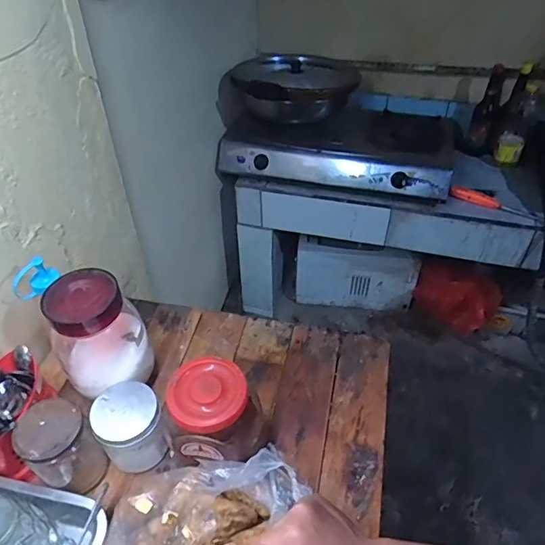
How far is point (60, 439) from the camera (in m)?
0.59
